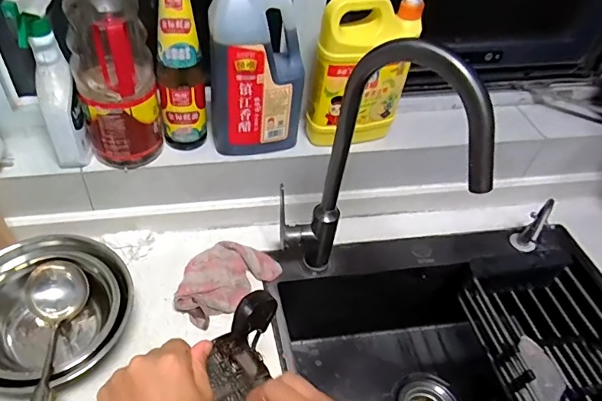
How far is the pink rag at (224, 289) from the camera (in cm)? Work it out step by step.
Edges: (178, 311), (257, 249)
Actual size ≈ 16.5 cm
Apparent size = √((257 − 178)² + (311 − 249)²) = 100 px
Focal length ≈ 450 px
Depth = focal length × actual size / apparent size = 450 × 16.5 / 100 = 74.2 cm
